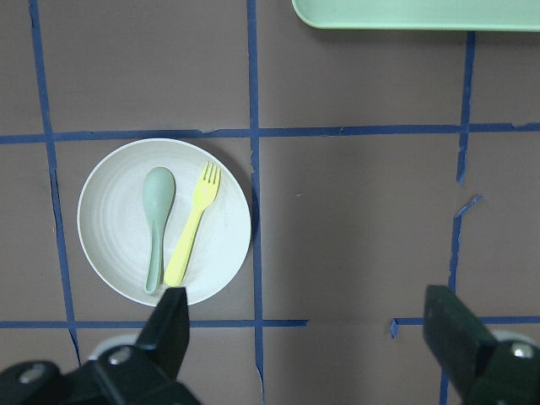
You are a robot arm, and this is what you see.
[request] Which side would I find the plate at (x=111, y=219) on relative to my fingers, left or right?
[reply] left
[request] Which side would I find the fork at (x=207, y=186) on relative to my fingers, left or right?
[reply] left
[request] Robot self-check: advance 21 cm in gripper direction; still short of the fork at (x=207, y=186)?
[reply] yes
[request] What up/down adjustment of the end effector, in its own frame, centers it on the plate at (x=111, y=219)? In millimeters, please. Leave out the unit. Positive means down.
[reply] 47
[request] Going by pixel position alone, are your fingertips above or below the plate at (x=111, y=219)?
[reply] below
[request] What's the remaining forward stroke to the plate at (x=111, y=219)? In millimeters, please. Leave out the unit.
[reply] 300
